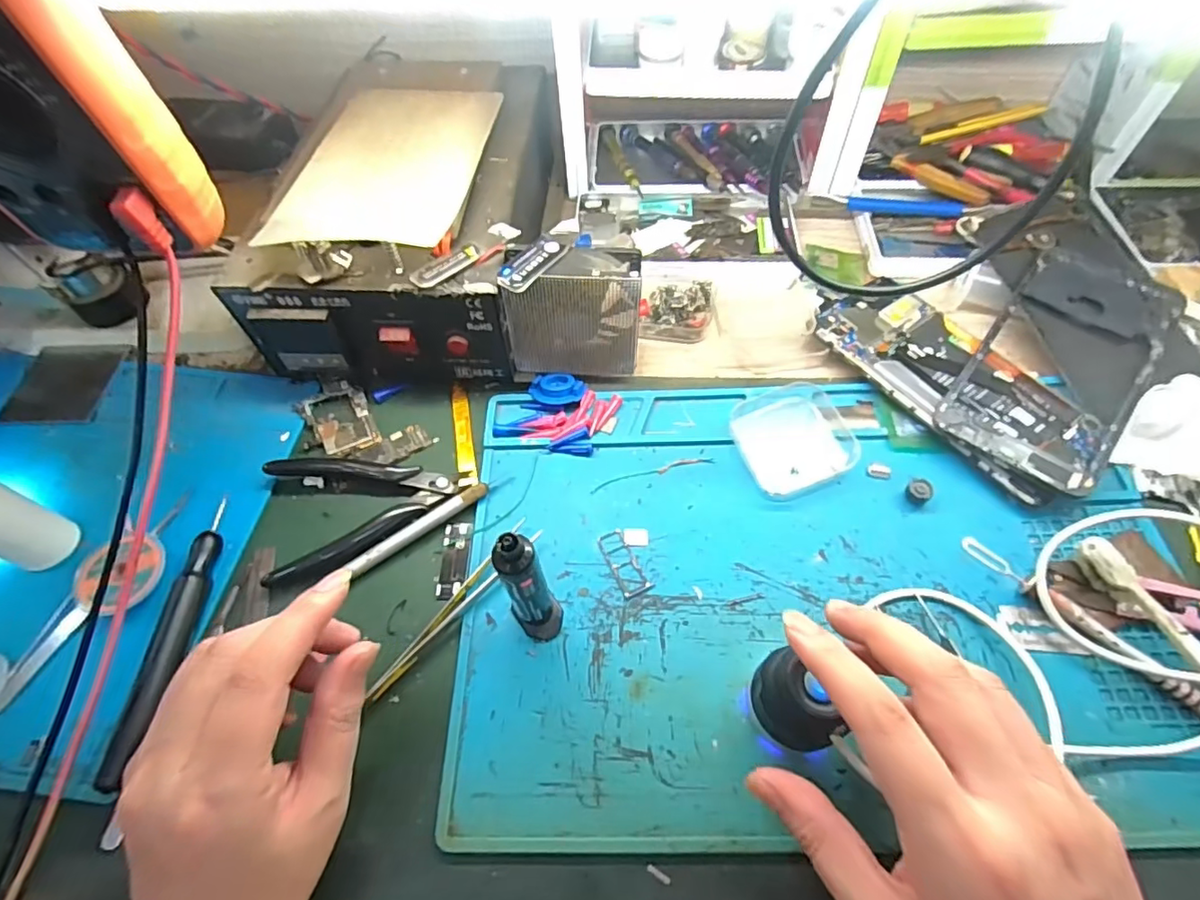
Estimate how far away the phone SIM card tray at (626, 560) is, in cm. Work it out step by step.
Edge pixels: (604, 534), (641, 595)
Real size parallel to the image plane ≈ 4.0 cm
Size in the image = sqrt((641 - 604)^2 + (595 - 534)^2) = 71 px
Focal length ≈ 570 px
Distance = focal length * real size / size in the image = 570 * 4.0 / 71 = 32.1 cm
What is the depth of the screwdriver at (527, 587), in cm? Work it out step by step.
Edge pixels: (502, 533), (550, 641)
Real size parallel to the image plane ≈ 5.4 cm
Size in the image = sqrt((550 - 502)^2 + (641 - 533)^2) = 118 px
Distance = focal length * real size / size in the image = 570 * 5.4 / 118 = 26.1 cm
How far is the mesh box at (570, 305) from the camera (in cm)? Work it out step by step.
Edge pixels: (501, 313), (639, 313)
Real size parallel to the image plane ≈ 8.6 cm
Size in the image = 639 - 501 = 138 px
Distance = focal length * real size / size in the image = 570 * 8.6 / 138 = 35.5 cm
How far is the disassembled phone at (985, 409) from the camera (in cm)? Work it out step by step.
Edge pixels: (825, 300), (1092, 486)
Real size parallel to the image plane ≈ 20.6 cm
Size in the image = sqrt((1092 - 825)^2 + (486 - 300)^2) = 325 px
Distance = focal length * real size / size in the image = 570 * 20.6 / 325 = 36.1 cm
